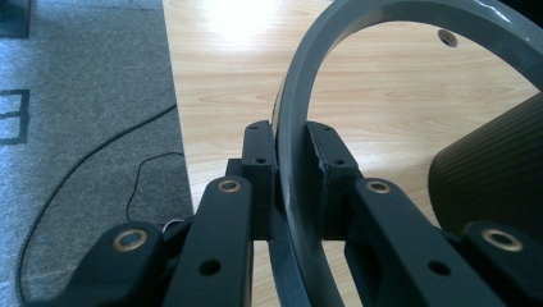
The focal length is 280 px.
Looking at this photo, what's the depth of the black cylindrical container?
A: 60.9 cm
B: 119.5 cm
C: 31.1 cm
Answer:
C
